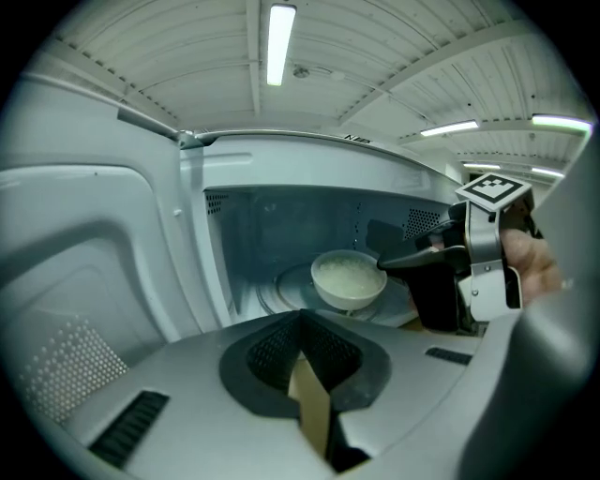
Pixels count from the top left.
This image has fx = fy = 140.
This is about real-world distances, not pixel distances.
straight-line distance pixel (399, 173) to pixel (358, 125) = 425.7 centimeters
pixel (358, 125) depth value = 287.0 centimeters
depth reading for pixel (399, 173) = 10.1 centimeters
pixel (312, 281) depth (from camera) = 28.8 centimeters
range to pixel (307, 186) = 9.2 centimeters
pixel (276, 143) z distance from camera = 7.8 centimeters
